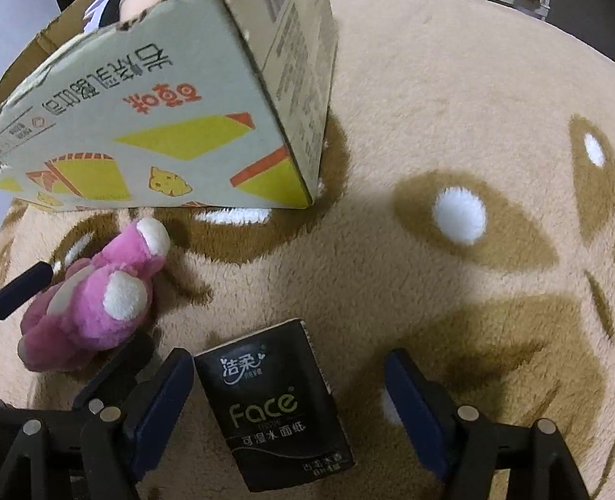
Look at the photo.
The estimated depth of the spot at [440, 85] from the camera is 15.3cm.
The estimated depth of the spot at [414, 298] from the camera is 12.0cm.
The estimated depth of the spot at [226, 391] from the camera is 10.0cm.
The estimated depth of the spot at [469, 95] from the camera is 14.8cm.
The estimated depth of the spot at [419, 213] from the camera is 13.1cm.
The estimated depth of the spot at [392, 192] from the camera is 13.7cm.
